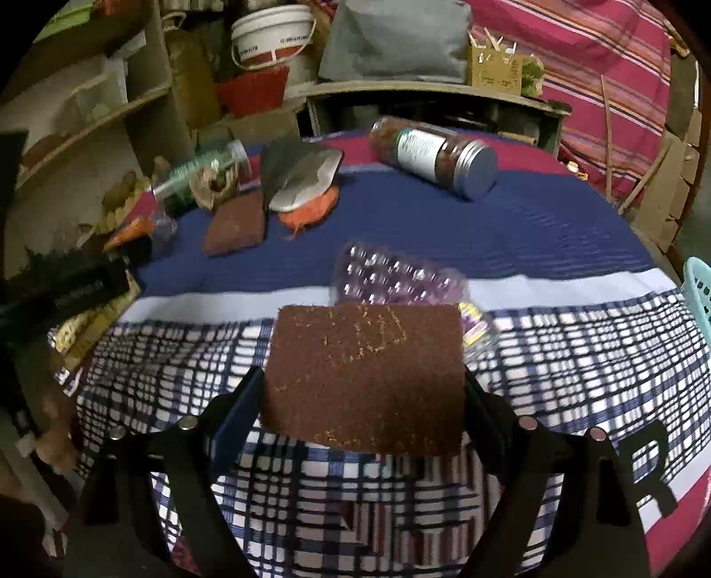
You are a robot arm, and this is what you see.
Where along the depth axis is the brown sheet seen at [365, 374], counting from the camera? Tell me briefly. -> It's 10.0 cm away.
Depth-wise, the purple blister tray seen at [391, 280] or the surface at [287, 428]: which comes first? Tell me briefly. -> Pretty sure it's the surface at [287, 428].
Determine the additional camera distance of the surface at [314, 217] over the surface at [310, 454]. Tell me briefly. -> 11.6 cm behind.
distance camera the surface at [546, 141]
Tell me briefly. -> Maybe 58.2 cm.
